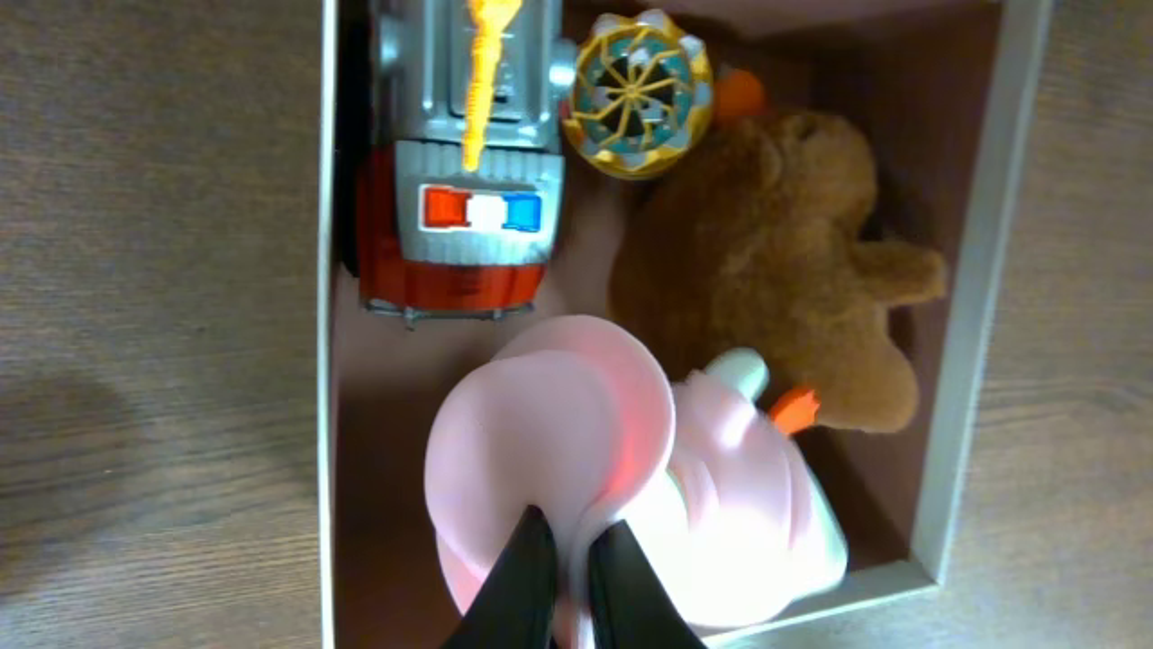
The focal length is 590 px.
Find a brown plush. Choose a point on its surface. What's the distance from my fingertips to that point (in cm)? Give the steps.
Where the fingertips would meet: pixel (573, 533), depth ≈ 9.5 cm
Brown plush: pixel (746, 271), depth ≈ 17.8 cm
Forward = object depth − fingertip depth = 17.8 − 9.5 = 8.3 cm
Right of the fingertips ≈ 5.2 cm
Down from the fingertips ≈ -5.0 cm
Total distance = √(forward² + right² + down²) = √(8.3² + 5.2² + (-5.0)²) = 11.0 cm
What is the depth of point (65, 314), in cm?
17.3
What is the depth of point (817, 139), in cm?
18.4
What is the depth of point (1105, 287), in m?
0.347
